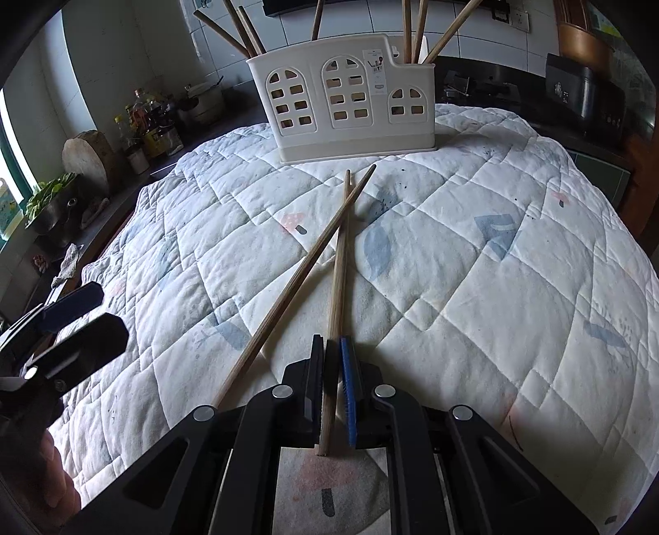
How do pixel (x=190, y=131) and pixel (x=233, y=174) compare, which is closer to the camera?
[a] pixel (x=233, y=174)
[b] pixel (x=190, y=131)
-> [a]
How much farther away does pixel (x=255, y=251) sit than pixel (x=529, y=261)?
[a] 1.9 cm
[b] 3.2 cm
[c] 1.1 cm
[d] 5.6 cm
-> [d]
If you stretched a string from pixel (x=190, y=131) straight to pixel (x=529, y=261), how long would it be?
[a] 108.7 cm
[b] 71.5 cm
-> [a]
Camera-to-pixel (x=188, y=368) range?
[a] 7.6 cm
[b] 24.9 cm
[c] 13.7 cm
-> [c]
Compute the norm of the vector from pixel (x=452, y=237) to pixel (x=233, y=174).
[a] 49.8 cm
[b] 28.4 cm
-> [b]
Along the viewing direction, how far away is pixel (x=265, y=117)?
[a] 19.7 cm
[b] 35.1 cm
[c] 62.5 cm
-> [c]
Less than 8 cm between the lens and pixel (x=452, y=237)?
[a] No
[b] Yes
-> [a]
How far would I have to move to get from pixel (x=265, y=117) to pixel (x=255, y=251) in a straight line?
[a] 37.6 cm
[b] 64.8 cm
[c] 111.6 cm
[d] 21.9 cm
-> [b]
